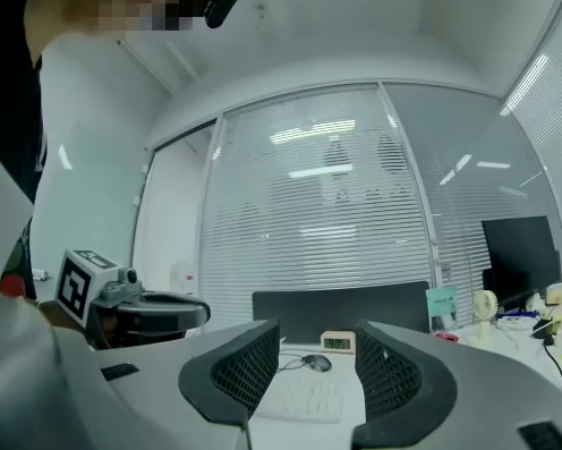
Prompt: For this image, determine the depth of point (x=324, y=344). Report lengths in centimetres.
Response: Looks like 57.6 cm.

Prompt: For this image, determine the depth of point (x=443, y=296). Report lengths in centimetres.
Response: Looks like 48.6 cm.

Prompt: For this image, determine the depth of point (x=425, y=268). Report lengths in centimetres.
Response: Looks like 60.2 cm.

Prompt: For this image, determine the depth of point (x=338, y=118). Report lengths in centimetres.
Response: Looks like 102.1 cm.

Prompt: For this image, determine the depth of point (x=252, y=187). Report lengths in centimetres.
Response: Looks like 105.9 cm.

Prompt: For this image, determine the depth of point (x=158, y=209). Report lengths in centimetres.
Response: Looks like 167.0 cm.

